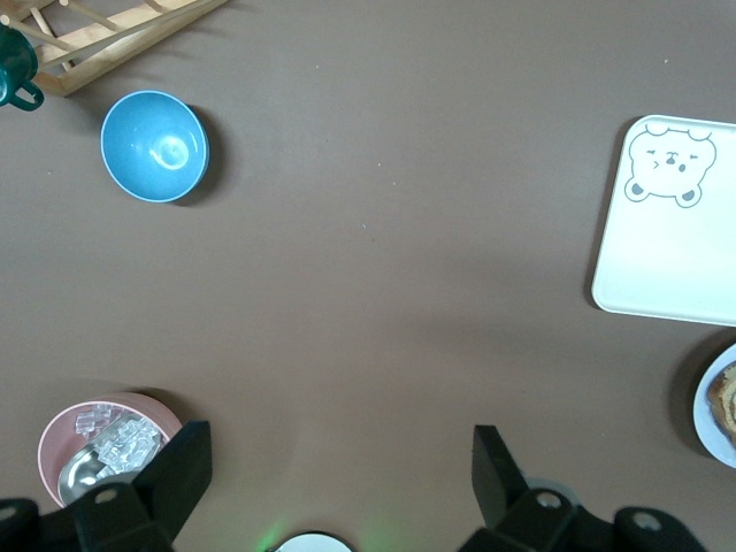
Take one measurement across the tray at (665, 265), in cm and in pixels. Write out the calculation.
True span ≈ 27.0 cm
Edge pixels: (662, 318), (685, 119)
Apparent span = √((685 − 662)² + (318 − 119)²) = 200 px
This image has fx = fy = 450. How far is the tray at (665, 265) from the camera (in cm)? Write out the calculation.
Depth = focal length × true span / apparent span = 450 × 27.0 / 200 = 60.8 cm
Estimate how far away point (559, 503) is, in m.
0.10
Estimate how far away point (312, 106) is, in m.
0.59
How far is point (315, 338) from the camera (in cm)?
65.3
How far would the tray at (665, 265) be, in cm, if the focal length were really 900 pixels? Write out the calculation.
Depth = focal length × true span / apparent span = 900 × 27.0 / 200 = 121.5 cm
